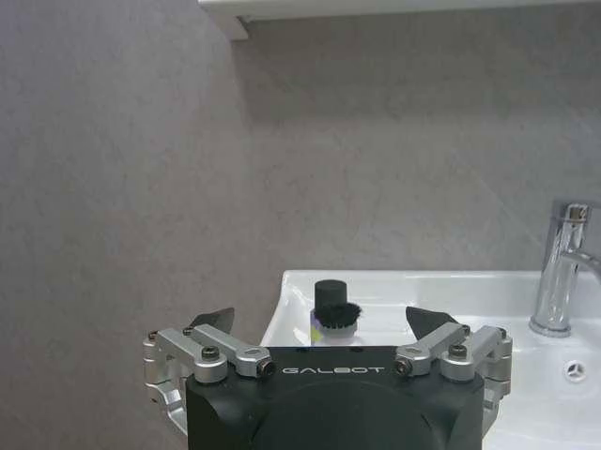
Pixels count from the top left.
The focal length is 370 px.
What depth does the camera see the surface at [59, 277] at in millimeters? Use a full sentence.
From where the picture was taken, the surface at [59, 277] is about 649 mm away.
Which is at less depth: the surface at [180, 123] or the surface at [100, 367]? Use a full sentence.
In this photo, of the surface at [180, 123] and the surface at [100, 367], the one closer to the camera is the surface at [180, 123].
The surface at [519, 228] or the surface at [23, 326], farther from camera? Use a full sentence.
Of the surface at [519, 228] and the surface at [23, 326], the one sitting further away is the surface at [23, 326].
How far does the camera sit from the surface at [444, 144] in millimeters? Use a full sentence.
The camera sees the surface at [444, 144] at a depth of 542 mm.
